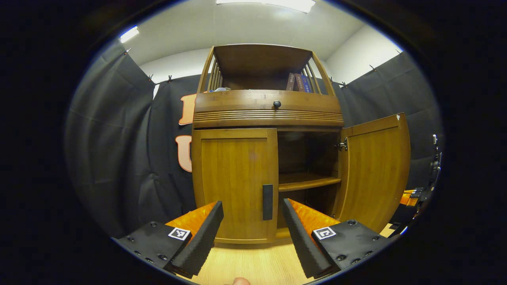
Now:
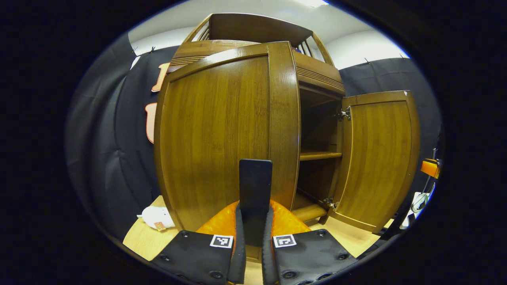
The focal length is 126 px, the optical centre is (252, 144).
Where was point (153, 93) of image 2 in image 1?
[180, 126]
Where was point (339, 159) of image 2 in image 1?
[338, 184]
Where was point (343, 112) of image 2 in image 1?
[341, 143]
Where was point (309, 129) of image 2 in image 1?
[317, 155]
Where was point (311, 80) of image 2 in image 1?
[308, 121]
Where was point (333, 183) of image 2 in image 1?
[335, 203]
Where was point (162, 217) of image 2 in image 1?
hidden
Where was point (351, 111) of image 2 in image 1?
[348, 142]
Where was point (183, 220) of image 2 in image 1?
hidden
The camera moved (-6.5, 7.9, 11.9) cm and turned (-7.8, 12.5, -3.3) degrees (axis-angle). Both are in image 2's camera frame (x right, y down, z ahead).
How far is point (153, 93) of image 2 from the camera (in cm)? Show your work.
In image 1: (180, 126)
Lens distortion: too large to triangulate
Depth ≈ 58.6 cm
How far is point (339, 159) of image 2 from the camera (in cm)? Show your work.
In image 1: (338, 184)
Lens distortion: too large to triangulate
Depth ≈ 37.7 cm
